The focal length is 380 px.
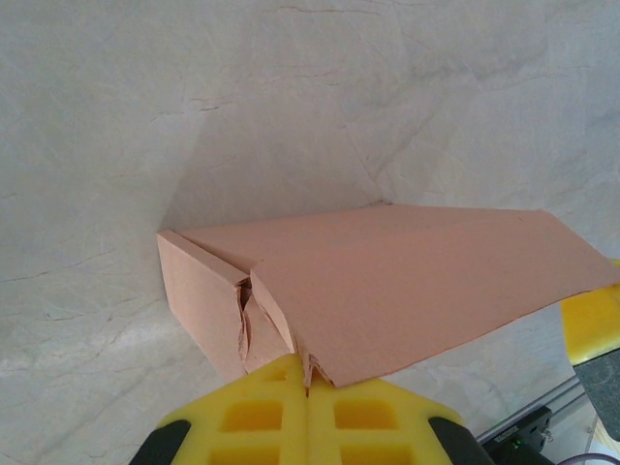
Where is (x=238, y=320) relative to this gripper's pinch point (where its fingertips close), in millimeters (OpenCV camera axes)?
(-20, -10, 18)

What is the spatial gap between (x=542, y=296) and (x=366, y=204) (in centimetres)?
13.8

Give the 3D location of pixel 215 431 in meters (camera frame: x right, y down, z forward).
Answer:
(-0.014, 0.031, 0.060)

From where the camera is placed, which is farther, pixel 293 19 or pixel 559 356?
pixel 559 356

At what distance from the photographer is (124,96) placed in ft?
0.52

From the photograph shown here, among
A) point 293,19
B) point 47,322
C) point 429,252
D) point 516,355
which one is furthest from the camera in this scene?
point 516,355

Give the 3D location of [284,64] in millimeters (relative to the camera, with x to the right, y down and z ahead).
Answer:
(-10, -86, 193)

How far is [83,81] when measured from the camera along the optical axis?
0.15m

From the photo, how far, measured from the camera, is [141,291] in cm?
18.5

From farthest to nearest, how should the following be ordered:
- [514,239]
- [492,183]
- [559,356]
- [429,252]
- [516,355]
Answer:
[559,356] > [516,355] > [492,183] > [514,239] > [429,252]

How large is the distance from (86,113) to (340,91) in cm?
12.9

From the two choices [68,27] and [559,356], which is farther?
[559,356]

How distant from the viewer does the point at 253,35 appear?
18.1 centimetres

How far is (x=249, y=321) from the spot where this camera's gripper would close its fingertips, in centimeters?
2.5

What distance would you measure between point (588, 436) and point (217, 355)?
79.5 cm

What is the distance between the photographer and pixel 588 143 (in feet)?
1.27

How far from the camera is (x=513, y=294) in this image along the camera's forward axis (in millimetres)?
116

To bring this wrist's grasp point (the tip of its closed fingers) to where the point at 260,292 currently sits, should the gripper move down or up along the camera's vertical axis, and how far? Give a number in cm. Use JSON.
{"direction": "up", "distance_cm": 2.1}

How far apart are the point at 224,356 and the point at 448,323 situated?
7.5 centimetres

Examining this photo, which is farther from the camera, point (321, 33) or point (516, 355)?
point (516, 355)

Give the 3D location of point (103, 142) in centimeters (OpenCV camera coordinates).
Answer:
(-8.5, -3.8, 16.0)

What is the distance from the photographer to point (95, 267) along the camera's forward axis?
0.17 m

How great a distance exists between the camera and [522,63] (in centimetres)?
29.5

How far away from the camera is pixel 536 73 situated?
0.31 metres

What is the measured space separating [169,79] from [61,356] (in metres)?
0.14

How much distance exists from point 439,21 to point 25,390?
30.2 centimetres

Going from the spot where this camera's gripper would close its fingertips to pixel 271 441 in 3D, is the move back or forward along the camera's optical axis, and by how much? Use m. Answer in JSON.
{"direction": "back", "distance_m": 0.035}
